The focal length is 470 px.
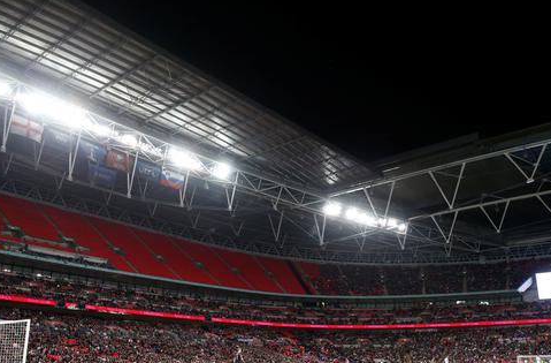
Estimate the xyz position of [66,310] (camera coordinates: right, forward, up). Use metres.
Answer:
(-16.79, 37.41, -10.34)

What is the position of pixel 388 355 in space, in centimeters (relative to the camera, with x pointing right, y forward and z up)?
(1294, 5390, -1997)

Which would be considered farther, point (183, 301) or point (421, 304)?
point (421, 304)

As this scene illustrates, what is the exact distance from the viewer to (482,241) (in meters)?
48.8

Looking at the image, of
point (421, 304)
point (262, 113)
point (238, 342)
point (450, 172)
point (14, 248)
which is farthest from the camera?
point (421, 304)

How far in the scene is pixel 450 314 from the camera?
5640 cm

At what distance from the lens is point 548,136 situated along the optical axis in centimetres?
2354

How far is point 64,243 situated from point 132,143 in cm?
1948

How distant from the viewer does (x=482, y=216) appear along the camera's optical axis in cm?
4239

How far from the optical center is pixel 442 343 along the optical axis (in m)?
54.2

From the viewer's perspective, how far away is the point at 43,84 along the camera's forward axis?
2149 cm

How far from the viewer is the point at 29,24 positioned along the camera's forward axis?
19.0 meters

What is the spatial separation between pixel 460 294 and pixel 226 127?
138 ft

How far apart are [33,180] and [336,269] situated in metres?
38.5

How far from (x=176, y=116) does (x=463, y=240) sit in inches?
1396

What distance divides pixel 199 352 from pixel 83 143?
24468 mm

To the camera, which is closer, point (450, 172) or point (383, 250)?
point (450, 172)

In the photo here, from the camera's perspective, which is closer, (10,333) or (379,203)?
(10,333)

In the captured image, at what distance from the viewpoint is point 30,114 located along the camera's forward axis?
72.5 feet

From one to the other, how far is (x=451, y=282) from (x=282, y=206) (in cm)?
2976

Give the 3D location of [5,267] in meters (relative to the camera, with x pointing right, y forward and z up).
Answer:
(-21.49, 37.12, -6.87)

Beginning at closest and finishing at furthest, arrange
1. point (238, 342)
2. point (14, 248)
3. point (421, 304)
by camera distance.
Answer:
point (14, 248)
point (238, 342)
point (421, 304)

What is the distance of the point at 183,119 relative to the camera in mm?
25659
